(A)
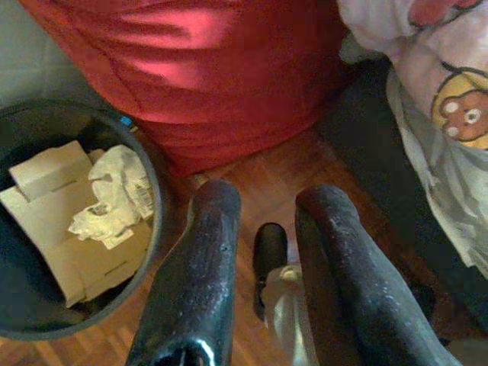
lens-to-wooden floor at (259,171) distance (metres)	0.662
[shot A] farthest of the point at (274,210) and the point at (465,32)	point at (274,210)
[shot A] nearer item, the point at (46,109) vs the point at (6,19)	point at (6,19)
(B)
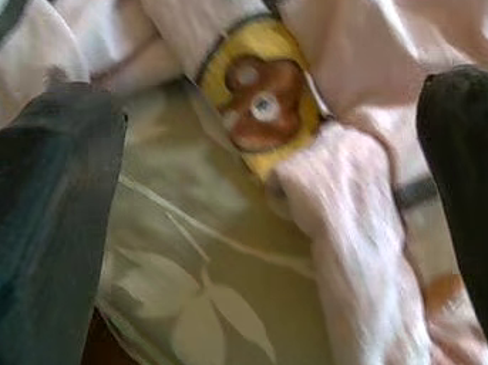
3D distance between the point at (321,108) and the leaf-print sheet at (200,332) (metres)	0.117
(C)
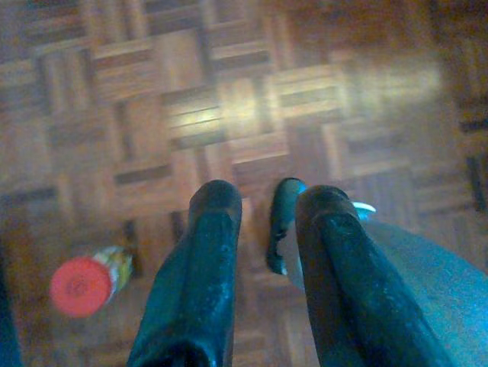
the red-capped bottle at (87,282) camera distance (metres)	0.528
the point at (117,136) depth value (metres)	0.667
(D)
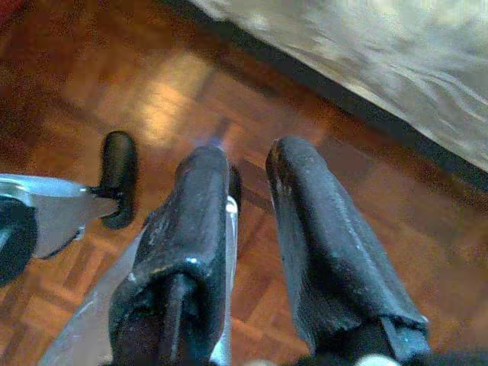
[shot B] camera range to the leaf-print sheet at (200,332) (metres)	0.268
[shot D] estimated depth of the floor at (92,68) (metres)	0.622
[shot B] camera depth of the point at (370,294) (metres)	0.207
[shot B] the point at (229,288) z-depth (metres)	0.259
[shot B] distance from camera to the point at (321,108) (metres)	0.246
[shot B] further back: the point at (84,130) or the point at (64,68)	point at (64,68)
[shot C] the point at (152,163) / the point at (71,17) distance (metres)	0.359
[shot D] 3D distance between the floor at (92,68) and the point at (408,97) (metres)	0.583
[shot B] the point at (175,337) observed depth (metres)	0.276
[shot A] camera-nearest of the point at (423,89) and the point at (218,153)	point at (423,89)
